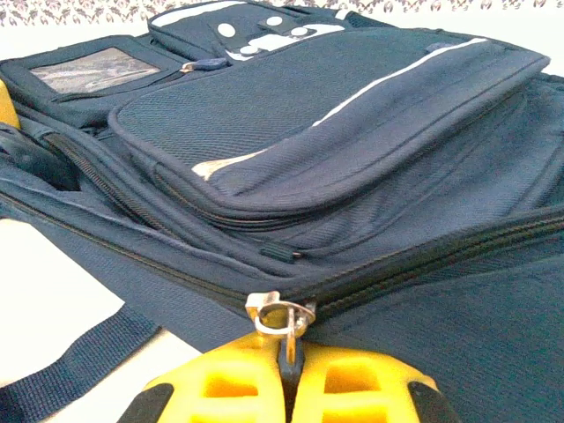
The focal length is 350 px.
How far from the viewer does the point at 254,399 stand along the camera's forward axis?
0.192 feet

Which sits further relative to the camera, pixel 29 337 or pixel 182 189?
pixel 29 337

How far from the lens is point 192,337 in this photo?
119mm

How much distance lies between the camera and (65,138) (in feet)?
0.554

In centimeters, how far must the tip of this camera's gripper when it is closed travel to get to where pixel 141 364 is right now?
8.9

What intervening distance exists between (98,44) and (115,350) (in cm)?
33.9

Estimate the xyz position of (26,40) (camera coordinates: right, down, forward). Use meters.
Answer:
(-0.431, -0.295, 0.580)

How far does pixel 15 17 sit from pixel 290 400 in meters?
0.750

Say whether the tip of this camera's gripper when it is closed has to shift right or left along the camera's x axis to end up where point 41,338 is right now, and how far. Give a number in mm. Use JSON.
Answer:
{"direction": "left", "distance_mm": 115}

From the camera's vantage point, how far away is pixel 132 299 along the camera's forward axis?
0.435ft

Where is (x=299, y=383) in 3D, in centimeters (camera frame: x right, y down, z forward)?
(0.3, 3.1, 6.4)

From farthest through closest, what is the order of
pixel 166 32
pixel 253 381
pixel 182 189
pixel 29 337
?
pixel 166 32 > pixel 29 337 > pixel 182 189 > pixel 253 381

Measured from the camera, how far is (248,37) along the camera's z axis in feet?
1.082

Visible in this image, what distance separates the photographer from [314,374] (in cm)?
6.8

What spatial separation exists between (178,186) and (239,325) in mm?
61

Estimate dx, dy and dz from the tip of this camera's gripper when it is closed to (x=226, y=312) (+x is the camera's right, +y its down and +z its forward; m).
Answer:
(-0.018, -0.004, 0.018)

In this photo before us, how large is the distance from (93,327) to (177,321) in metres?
0.068

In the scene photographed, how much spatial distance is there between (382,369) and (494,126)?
165mm

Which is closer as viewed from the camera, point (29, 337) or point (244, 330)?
point (244, 330)

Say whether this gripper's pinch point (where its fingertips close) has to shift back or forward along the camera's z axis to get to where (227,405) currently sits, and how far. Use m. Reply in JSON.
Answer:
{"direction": "back", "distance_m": 0.036}

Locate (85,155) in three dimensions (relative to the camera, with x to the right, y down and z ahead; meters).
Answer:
(-0.092, -0.028, 0.160)

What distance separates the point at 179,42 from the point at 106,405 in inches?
12.30

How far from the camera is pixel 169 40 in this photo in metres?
0.336

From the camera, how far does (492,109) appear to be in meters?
0.181

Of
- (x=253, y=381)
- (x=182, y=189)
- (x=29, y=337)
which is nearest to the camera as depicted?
(x=253, y=381)

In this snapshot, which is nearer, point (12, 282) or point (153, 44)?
point (12, 282)

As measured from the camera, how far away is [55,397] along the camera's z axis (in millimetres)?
141
